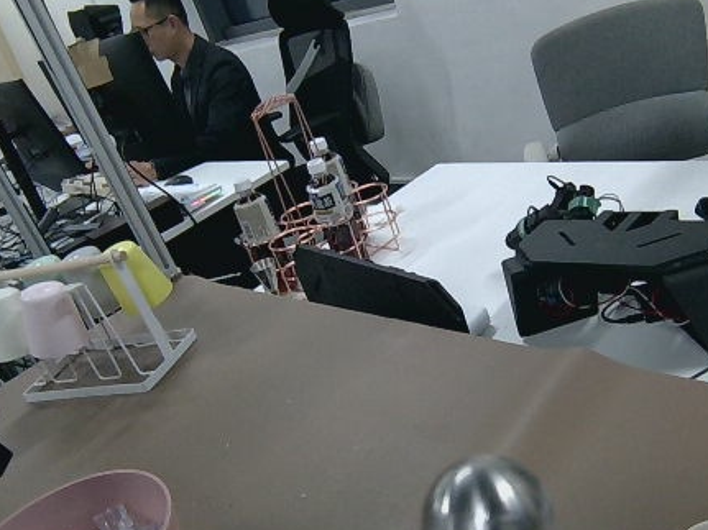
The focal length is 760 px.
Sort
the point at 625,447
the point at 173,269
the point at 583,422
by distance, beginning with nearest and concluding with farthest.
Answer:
the point at 625,447, the point at 583,422, the point at 173,269

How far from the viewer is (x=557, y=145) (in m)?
2.04

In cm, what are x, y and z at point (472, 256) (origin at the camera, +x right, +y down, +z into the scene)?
(20.0, -1.4, 127.4)

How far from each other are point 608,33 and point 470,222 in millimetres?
852

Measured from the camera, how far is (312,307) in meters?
1.07

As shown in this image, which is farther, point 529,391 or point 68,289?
point 68,289

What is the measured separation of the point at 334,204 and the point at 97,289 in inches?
16.75

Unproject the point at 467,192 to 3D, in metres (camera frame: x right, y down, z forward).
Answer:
(0.229, -0.146, 1.534)

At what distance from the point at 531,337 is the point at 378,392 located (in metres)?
0.28

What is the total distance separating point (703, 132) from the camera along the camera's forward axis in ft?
6.24

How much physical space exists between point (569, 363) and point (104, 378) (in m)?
0.66

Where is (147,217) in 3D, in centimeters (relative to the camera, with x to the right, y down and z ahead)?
(-33.9, -7.7, 129.1)

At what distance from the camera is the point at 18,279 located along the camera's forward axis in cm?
107.3

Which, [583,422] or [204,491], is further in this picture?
[204,491]

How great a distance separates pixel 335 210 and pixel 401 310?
0.36 metres

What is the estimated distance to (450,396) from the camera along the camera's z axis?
773 millimetres

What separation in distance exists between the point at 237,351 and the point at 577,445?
1.731 ft

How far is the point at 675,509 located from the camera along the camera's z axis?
1.785 ft

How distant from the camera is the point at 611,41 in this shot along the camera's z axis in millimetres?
1930

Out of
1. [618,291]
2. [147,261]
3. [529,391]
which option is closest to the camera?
[529,391]

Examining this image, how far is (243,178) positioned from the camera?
2179 millimetres

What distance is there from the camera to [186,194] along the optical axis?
2.06m

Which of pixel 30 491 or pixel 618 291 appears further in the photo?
pixel 618 291
